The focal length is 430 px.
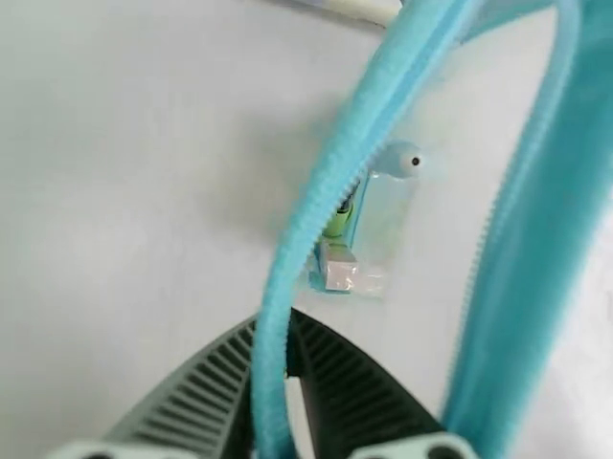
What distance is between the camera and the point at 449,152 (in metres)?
0.268

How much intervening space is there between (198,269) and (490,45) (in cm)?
22.8

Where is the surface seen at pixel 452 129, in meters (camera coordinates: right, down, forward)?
(0.090, -0.063, 0.267)

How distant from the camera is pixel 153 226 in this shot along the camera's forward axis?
0.279m

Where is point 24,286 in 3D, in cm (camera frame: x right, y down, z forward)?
(-18.6, 3.6, 28.6)

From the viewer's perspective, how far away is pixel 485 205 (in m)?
0.270

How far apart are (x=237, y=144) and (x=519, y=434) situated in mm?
262

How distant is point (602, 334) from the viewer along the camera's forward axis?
0.894 ft

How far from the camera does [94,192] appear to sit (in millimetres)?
279

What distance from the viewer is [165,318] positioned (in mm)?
284

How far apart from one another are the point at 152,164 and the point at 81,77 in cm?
6.9

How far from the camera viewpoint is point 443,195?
269 mm

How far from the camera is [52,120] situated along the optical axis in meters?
0.276

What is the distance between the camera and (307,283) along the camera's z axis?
280 millimetres

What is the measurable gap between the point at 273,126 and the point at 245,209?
5.5cm

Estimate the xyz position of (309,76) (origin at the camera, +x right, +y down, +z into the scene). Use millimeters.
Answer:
(3, -96, 266)

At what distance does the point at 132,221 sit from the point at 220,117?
3.46 inches

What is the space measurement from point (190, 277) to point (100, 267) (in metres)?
0.059
